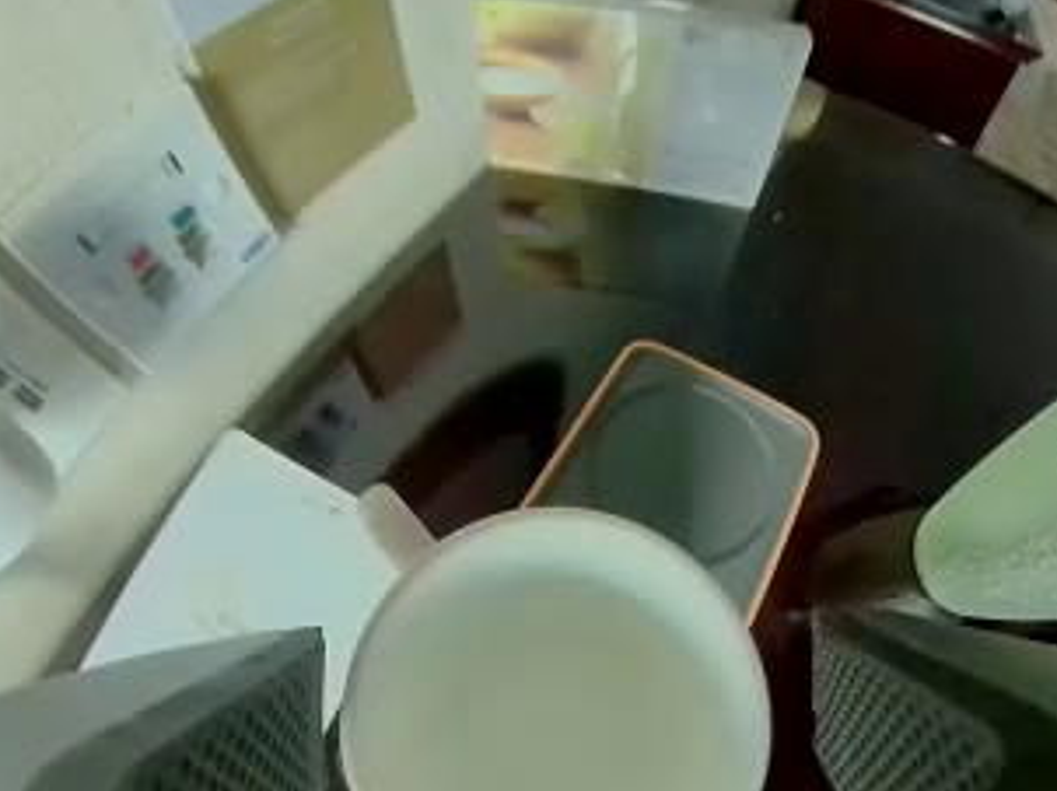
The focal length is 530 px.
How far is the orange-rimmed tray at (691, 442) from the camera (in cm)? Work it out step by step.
True span ≈ 10.0 cm
Edges: (578, 414), (794, 530)
Span in pixels = √((794 − 578)² + (530 − 414)²) = 245 px
Distance from the camera = focal length × true span ÷ span in pixels = 530 × 10.0 ÷ 245 = 21.6 cm
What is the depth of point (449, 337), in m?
0.266
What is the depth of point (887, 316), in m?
0.275
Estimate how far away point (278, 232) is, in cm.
22.8
